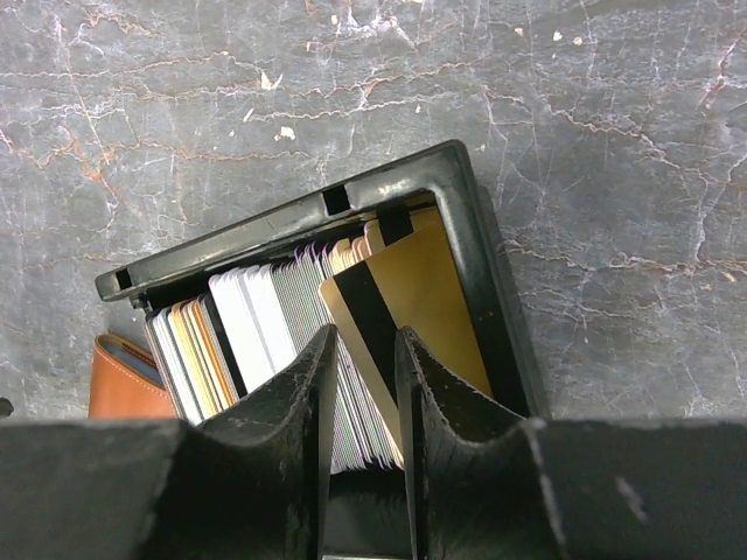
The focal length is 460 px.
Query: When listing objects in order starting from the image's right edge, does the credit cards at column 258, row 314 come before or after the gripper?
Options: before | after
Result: after
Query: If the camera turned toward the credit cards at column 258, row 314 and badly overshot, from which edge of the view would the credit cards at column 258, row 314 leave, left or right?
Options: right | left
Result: right
